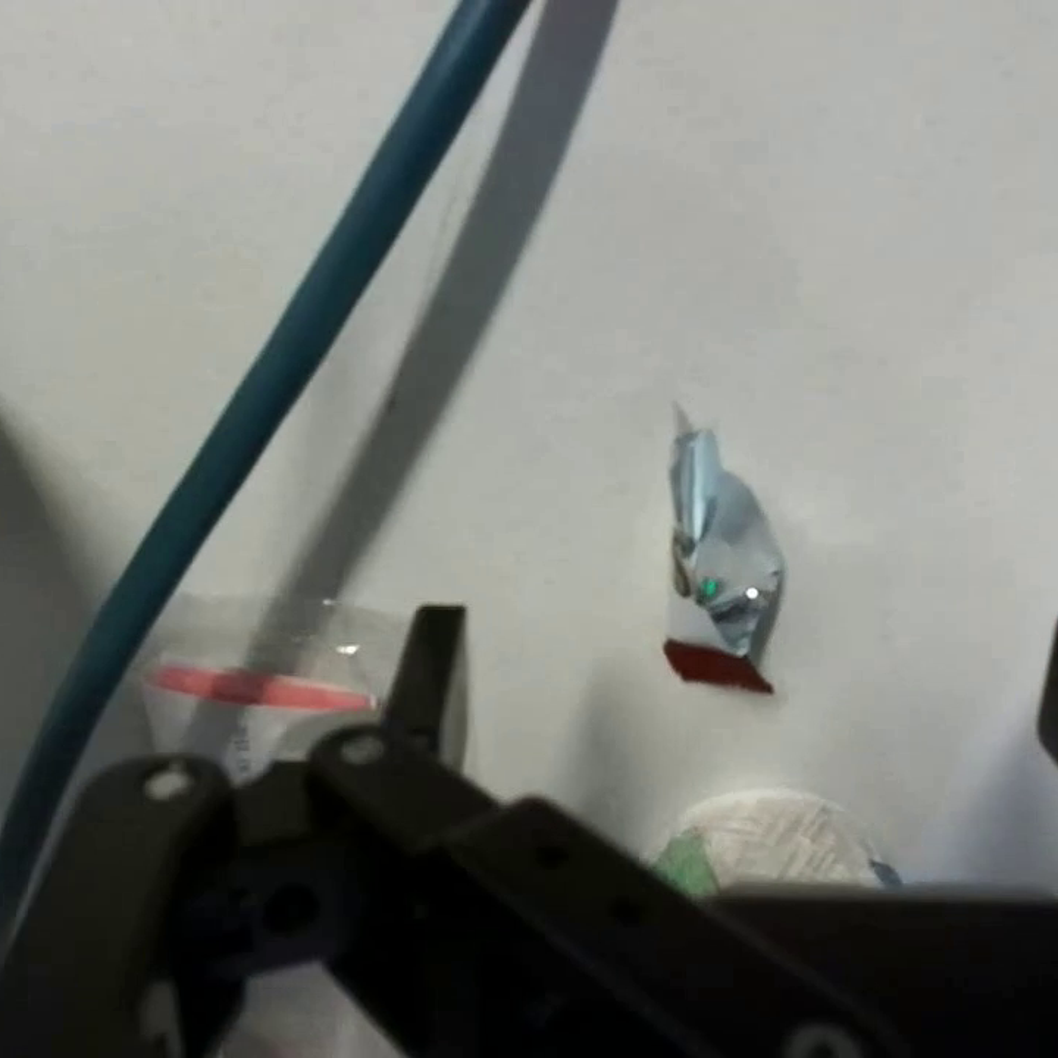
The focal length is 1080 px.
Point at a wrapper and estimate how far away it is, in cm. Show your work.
Position in the image: (729, 566)
Edges: (670, 549), (780, 551)
Size in pixels = √((780 - 670)² + (551 - 549)²) = 110 px
Actual size ≈ 2.1 cm
Depth = focal length × actual size / size in pixels = 1080 × 2.1 / 110 = 20.6 cm
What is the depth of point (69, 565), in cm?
20.6
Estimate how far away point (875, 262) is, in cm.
17.4
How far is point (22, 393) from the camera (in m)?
0.188
